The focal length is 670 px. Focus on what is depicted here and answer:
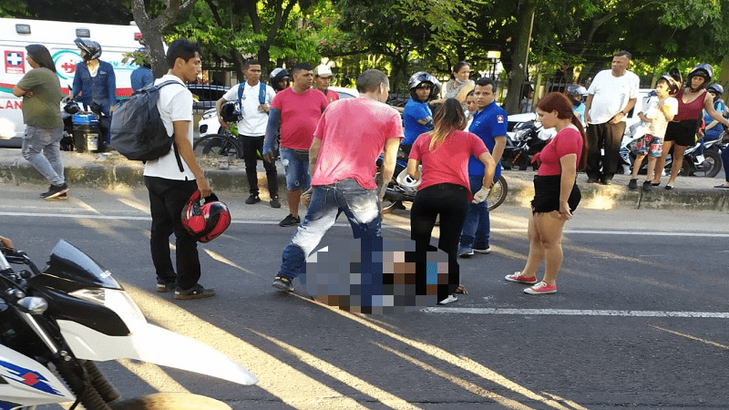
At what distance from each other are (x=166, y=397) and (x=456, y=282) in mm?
3086

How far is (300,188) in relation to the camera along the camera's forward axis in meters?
7.26

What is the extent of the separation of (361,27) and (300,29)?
199 centimetres

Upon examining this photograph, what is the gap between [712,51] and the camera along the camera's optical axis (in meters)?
21.3

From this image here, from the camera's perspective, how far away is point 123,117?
4.47 m

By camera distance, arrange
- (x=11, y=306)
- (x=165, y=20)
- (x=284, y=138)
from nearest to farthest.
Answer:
(x=11, y=306) < (x=284, y=138) < (x=165, y=20)

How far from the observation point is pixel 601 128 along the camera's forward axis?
9164mm

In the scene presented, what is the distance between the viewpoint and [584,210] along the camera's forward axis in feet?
29.0

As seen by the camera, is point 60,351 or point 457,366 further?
point 457,366

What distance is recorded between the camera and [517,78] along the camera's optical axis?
63.9 ft

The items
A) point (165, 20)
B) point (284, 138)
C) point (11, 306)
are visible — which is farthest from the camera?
point (165, 20)

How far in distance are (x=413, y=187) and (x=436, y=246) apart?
7.62 feet

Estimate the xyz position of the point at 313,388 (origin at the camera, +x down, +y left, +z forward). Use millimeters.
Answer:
(1007, 277, 3682)

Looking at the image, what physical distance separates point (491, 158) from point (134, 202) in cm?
476

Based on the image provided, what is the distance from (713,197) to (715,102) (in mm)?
3737

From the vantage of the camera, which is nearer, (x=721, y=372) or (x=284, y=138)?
(x=721, y=372)

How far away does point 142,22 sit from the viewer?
29.8ft

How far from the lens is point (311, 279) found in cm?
498

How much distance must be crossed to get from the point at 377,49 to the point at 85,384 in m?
21.8

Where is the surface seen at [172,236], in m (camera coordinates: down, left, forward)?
(0.31, 1.90, 6.65)

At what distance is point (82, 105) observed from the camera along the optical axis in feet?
33.5

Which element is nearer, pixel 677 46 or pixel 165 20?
pixel 165 20

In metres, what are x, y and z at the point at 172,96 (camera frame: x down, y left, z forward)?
(-0.71, 1.26, 4.39)
